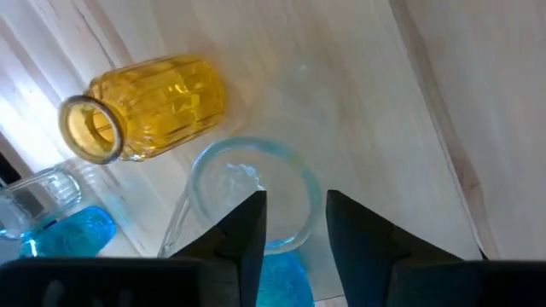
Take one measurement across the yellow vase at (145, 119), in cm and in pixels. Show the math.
True size ~ 5.5 cm
Edges: (126, 67), (159, 154)
Apparent size = sqrt((159 - 126)**2 + (154 - 67)**2) = 93 px
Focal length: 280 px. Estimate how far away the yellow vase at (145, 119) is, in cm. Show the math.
Distance from the camera = focal length * true size / apparent size = 280 * 5.5 / 93 = 16.6 cm
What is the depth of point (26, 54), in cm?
30.6
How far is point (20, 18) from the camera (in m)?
0.29
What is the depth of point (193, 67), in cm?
20.3
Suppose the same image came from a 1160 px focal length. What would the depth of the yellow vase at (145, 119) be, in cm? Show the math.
Distance from the camera = focal length * true size / apparent size = 1160 * 5.5 / 93 = 68.6 cm
